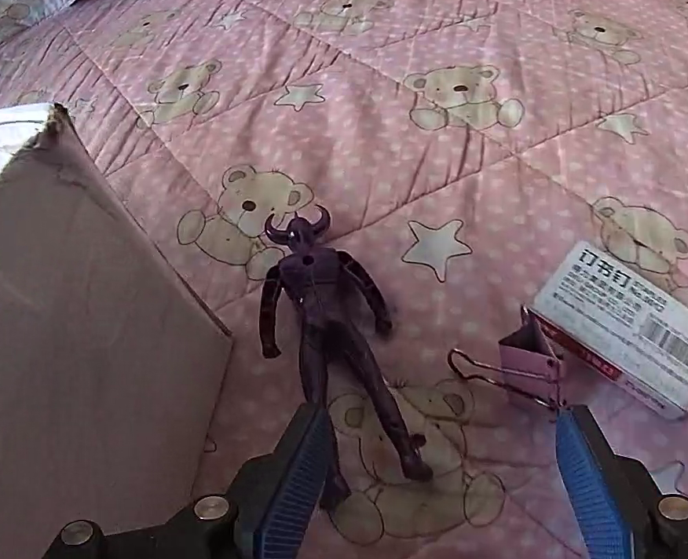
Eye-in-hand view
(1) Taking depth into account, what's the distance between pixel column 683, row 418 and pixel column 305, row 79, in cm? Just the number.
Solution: 25.8
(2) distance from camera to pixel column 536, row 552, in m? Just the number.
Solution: 0.128
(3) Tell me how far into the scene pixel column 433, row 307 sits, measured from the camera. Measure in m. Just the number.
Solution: 0.180
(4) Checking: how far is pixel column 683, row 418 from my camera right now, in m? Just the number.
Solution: 0.137
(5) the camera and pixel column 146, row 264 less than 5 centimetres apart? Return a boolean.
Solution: false
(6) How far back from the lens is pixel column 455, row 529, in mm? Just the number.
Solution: 138
